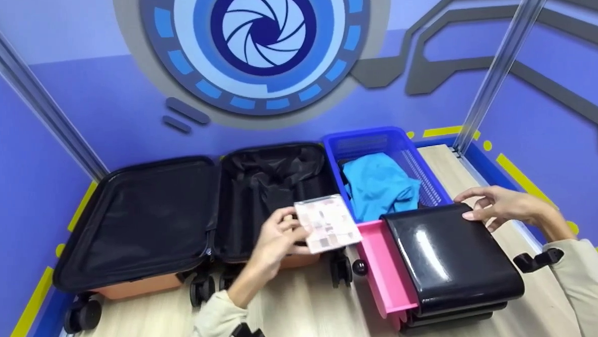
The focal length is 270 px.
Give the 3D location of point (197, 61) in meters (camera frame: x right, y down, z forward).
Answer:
(-0.247, -0.261, 0.649)

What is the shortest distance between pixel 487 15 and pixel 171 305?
1047 mm

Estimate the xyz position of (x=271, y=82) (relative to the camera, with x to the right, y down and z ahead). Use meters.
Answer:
(-0.076, -0.235, 0.722)

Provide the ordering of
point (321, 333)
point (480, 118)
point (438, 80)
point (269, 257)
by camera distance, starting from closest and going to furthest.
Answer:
point (269, 257)
point (321, 333)
point (438, 80)
point (480, 118)

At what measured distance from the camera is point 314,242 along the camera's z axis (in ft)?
1.62

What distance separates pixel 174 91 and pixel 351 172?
52.3 cm

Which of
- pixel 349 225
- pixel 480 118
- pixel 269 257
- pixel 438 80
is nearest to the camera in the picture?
pixel 269 257

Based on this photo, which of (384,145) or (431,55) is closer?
(431,55)

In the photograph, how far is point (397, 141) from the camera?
0.87 meters

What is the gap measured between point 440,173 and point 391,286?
517mm

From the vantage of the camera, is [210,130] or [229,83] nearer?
[229,83]

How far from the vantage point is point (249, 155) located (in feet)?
2.81

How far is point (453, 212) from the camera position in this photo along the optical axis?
0.55 m

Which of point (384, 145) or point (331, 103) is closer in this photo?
point (331, 103)

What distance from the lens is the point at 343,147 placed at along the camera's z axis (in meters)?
0.89

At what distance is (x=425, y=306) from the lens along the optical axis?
45.2 cm

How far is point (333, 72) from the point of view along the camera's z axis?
72.4cm

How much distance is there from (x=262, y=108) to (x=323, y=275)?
1.563 feet

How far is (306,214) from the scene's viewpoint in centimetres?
53.3

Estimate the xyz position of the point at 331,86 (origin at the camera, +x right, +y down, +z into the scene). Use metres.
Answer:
(0.093, -0.234, 0.751)

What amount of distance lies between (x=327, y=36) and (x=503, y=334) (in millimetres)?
765

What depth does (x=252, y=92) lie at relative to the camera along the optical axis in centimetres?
73.2

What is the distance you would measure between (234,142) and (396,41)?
543 mm
